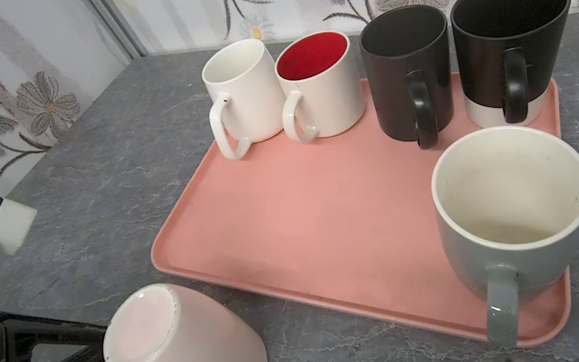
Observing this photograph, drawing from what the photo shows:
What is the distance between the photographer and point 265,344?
31.6cm

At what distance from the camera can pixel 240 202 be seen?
424mm

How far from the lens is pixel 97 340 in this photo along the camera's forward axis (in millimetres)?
288

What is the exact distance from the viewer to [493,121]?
343 millimetres

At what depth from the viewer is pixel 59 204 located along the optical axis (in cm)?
57.2

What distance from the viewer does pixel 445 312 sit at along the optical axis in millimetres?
272

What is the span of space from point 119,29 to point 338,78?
0.61m

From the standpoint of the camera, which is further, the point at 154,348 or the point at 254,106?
the point at 254,106

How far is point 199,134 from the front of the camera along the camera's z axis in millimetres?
547

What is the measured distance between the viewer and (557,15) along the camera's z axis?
289 millimetres

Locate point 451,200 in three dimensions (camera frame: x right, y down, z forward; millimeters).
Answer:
(103, 12, 234)

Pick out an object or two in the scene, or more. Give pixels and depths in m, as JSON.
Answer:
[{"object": "grey mug", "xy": [511, 218], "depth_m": 0.252}]

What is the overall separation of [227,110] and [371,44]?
171mm

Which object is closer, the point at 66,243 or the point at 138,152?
the point at 66,243

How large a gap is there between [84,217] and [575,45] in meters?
0.62

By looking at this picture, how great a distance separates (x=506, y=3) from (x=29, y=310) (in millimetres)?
578

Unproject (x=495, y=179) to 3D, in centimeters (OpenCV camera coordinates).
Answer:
(13.8, -0.1, 24.4)
